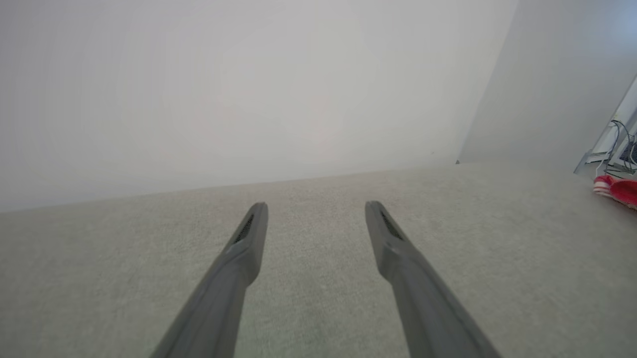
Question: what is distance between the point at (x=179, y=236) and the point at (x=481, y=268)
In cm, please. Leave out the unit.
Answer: 26.4

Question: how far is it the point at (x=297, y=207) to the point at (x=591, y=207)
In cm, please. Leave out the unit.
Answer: 40.2

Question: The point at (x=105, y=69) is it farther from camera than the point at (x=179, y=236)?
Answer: Yes

